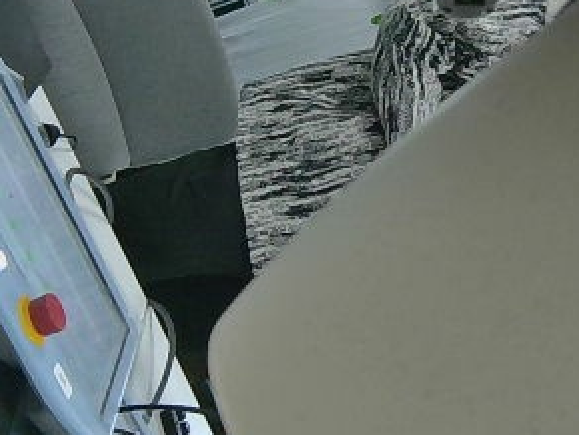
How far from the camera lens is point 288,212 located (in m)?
1.38

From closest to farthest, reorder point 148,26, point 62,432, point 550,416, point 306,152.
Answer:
point 550,416
point 62,432
point 306,152
point 148,26

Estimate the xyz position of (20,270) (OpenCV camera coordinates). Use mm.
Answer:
(-189, 37, 683)

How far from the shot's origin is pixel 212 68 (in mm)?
1899

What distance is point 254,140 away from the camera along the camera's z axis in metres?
1.43

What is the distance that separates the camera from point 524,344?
0.11 m

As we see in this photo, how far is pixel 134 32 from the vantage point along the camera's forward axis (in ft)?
6.20

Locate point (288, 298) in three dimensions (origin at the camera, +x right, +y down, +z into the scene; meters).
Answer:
(0.000, 0.011, 0.126)

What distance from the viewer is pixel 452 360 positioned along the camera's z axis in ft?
0.37

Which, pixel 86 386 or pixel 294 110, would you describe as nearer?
pixel 86 386

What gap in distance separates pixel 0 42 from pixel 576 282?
0.98 m

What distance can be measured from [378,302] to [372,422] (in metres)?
0.02

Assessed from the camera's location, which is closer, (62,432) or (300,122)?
(62,432)

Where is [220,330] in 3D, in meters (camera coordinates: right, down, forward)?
(-0.010, 0.016, 0.134)

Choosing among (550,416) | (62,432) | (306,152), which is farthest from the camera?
(306,152)

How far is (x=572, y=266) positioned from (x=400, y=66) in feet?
4.38

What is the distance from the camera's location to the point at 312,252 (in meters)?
0.13

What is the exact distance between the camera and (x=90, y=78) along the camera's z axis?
1.88 meters

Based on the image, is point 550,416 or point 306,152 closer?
point 550,416

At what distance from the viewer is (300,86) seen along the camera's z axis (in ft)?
4.98

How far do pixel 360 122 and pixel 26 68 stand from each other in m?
0.55

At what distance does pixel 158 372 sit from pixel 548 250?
3.762ft

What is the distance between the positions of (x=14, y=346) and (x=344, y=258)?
0.57 metres
